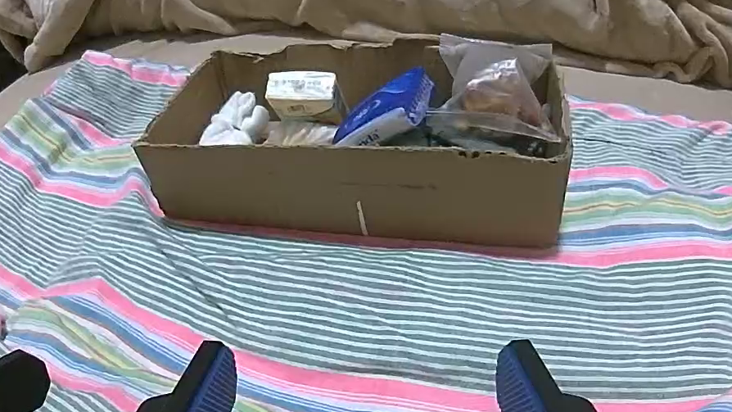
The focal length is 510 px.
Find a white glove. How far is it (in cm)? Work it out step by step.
Position in the image: (237, 119)
Edge pixels: (210, 118), (268, 118)
Size in pixels = 268 - 210 = 58 px
True size ≈ 4.1 cm
Depth = focal length × true size / size in pixels = 510 × 4.1 / 58 = 36.1 cm
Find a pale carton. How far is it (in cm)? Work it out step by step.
Position in the image: (302, 93)
Edge pixels: (264, 95), (342, 98)
Size in pixels = √((342 - 264)² + (98 - 95)²) = 78 px
True size ≈ 5.1 cm
Depth = focal length × true size / size in pixels = 510 × 5.1 / 78 = 33.3 cm
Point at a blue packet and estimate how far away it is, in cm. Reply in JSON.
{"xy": [384, 114], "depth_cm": 27.3}
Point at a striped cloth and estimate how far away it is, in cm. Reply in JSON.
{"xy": [415, 319], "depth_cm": 24.5}
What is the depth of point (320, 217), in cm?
29.4
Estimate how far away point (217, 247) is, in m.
0.301
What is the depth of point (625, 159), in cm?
32.5
